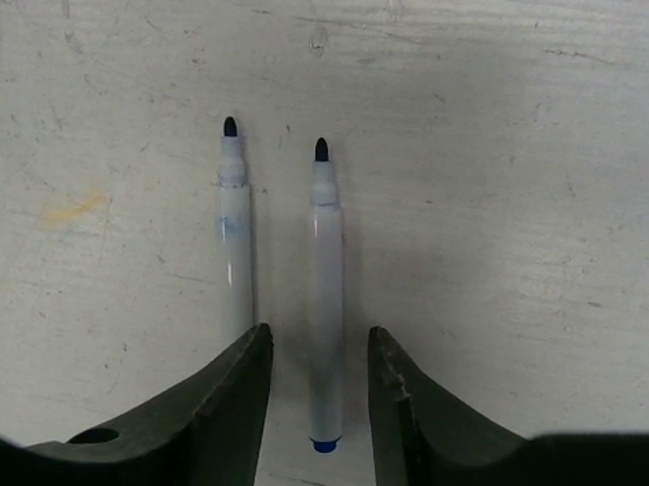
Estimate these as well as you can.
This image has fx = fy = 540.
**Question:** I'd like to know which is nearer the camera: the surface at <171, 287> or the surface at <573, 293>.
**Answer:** surface at <573, 293>

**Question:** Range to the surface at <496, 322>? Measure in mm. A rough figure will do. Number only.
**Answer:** 140

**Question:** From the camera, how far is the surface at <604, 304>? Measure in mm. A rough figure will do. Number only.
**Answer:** 133

